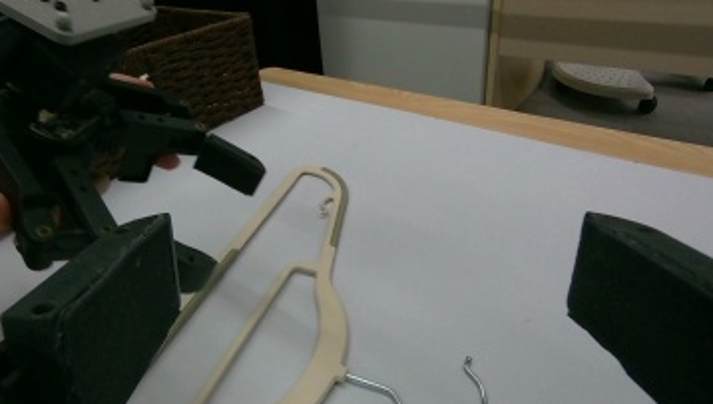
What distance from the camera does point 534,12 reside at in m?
1.361

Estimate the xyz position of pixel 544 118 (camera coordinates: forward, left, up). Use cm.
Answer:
(52.2, -22.1, 9.9)

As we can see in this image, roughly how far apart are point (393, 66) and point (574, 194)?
4.712 feet

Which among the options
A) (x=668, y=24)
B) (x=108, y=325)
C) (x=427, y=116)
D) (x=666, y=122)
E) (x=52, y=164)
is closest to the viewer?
(x=108, y=325)

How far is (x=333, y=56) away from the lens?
6.008 feet

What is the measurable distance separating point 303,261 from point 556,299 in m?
0.177

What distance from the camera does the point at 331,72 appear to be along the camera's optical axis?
1.885 metres

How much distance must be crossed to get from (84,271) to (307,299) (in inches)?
9.57

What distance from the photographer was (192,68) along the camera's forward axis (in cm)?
49.1

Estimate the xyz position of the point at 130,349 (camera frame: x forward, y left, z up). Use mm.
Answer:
(70, 38, -25)

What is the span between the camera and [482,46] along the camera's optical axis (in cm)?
148.5

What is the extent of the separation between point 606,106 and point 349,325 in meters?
1.850

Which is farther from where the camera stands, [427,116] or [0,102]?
[427,116]

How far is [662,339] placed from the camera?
2.96 inches

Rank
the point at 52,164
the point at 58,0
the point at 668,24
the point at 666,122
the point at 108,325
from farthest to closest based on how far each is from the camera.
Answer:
the point at 666,122 > the point at 668,24 > the point at 52,164 > the point at 58,0 > the point at 108,325

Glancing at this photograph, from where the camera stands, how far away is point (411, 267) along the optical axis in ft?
1.048

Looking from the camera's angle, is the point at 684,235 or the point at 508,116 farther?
the point at 508,116

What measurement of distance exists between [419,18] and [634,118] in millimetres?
899

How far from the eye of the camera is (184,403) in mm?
244

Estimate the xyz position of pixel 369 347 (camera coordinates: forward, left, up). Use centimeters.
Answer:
(26.7, -0.7, -8.9)

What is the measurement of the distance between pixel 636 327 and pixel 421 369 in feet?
0.617

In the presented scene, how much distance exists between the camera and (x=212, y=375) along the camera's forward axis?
0.255m

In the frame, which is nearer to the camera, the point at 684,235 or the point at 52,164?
the point at 52,164
